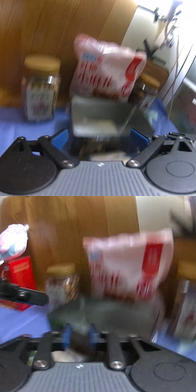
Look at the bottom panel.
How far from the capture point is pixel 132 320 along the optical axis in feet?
0.717

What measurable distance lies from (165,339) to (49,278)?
0.355 meters

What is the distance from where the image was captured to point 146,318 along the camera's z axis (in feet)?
0.729

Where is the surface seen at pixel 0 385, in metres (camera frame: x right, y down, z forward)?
(-0.037, 0.037, 0.030)

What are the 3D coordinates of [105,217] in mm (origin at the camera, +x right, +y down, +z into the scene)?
(29, -211, 312)

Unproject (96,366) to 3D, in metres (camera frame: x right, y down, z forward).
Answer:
(0.000, 0.035, 0.057)

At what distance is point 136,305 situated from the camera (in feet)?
0.891

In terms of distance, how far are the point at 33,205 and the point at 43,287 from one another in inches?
13.64

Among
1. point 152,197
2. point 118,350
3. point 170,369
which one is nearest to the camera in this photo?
point 170,369

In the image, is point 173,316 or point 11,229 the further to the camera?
point 11,229

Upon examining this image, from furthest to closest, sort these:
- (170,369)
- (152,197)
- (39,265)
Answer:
(39,265) → (152,197) → (170,369)

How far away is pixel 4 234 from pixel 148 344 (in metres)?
0.509

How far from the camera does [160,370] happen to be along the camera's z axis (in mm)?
49

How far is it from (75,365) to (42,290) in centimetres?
49.9

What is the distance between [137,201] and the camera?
26.9 centimetres

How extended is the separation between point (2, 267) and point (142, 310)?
0.470m

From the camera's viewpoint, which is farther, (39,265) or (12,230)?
(39,265)

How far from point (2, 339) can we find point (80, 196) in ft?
1.551

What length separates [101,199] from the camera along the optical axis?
0.954 ft

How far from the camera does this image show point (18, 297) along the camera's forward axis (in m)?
0.136

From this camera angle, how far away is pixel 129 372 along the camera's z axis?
53 mm

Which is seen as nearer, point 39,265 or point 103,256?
point 103,256

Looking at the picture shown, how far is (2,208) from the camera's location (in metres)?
0.414
